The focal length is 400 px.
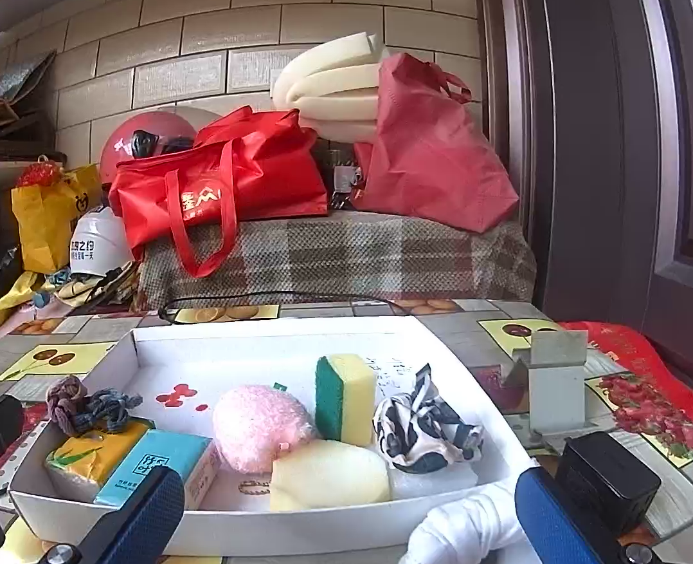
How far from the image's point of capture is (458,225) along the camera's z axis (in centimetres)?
63.8

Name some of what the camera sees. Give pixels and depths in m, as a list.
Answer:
- white rolled cloth (460, 539): 0.129 m
- white tray (290, 533): 0.157 m
- sponges (344, 398): 0.236 m

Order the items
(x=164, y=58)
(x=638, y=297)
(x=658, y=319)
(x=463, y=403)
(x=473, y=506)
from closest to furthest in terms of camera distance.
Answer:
(x=473, y=506) < (x=463, y=403) < (x=658, y=319) < (x=638, y=297) < (x=164, y=58)

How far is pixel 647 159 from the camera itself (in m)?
0.57

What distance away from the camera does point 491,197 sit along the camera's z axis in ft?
2.02

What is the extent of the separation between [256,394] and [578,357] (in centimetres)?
25.0

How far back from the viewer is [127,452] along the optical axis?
0.668ft

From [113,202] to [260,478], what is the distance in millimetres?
675

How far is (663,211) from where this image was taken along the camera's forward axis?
542mm

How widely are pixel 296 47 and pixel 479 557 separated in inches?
42.91

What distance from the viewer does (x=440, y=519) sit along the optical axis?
137 millimetres

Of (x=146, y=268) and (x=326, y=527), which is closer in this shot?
(x=326, y=527)

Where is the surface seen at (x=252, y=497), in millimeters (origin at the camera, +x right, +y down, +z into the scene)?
(-56, 124, 205)

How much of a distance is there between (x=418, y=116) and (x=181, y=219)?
43.8 centimetres

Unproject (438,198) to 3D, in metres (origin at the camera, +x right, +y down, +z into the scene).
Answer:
(0.149, -0.141, 0.639)

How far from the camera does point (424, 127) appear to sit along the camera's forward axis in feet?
2.15

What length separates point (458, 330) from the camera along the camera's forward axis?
0.47m

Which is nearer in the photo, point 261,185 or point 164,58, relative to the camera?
point 261,185
